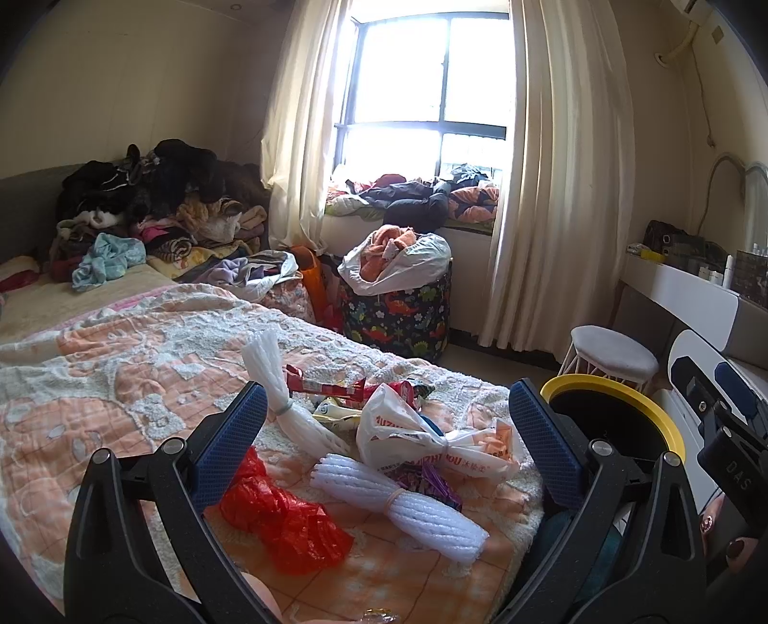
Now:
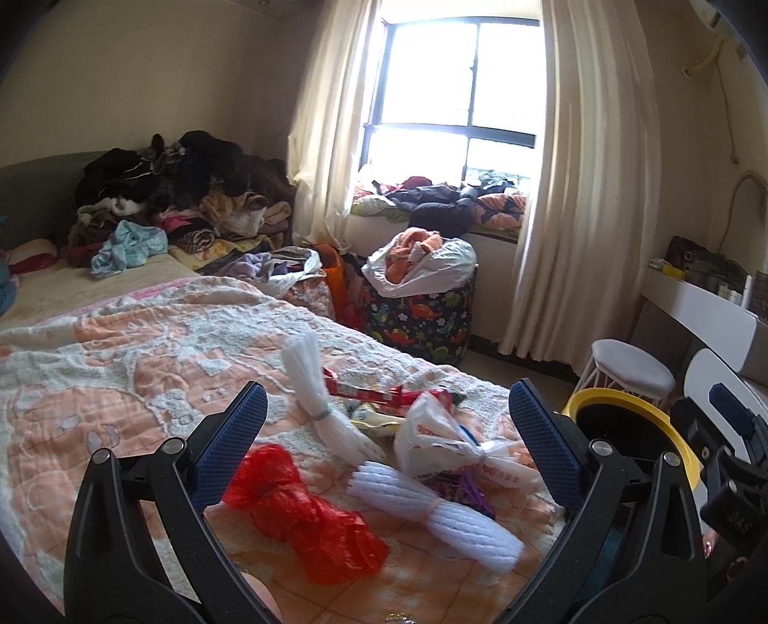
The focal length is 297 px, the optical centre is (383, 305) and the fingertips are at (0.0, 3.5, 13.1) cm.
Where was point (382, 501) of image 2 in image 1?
[344, 493]
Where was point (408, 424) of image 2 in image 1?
[365, 416]
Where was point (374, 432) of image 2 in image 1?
[337, 426]
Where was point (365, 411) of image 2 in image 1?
[327, 405]
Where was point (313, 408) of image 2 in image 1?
[274, 403]
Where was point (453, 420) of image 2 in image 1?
[414, 411]
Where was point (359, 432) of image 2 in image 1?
[321, 425]
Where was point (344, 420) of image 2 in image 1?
[306, 414]
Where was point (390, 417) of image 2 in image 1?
[352, 410]
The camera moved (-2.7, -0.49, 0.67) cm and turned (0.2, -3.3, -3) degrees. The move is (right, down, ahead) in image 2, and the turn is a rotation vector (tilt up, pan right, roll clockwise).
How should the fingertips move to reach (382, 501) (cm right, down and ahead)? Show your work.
Match in image 1: (344, 493)
Lens distortion: too large to triangulate
Depth by eye ≈ 19.2 cm
Right of the camera ≈ -0.1 cm
Down from the camera ≈ 15.1 cm
From the fingertips = (right, down, depth) − fingertips = (-0.1, 15.1, 19.2) − (0.0, 3.5, 13.1) = (-0.1, 11.6, 6.1) cm
Is that point where the fingertips would close? no
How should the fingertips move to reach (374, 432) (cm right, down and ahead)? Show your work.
Match in image 1: (337, 426)
Lens distortion: too large to triangulate
Depth by eye ≈ 26.2 cm
Right of the camera ≈ -0.9 cm
Down from the camera ≈ 12.0 cm
From the fingertips = (right, down, depth) − fingertips = (-0.9, 12.0, 26.2) − (0.0, 3.5, 13.1) = (-0.9, 8.5, 13.1) cm
Is that point where the fingertips would close? no
